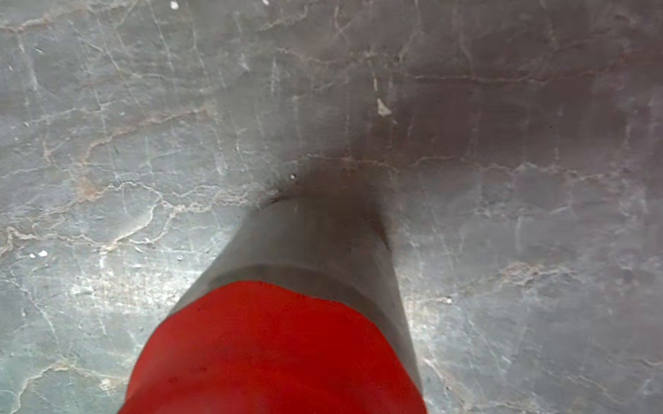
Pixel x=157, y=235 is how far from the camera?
217 mm

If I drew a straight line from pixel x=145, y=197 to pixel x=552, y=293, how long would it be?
179 mm

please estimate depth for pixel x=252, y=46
199 mm

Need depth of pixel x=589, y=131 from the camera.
201 mm

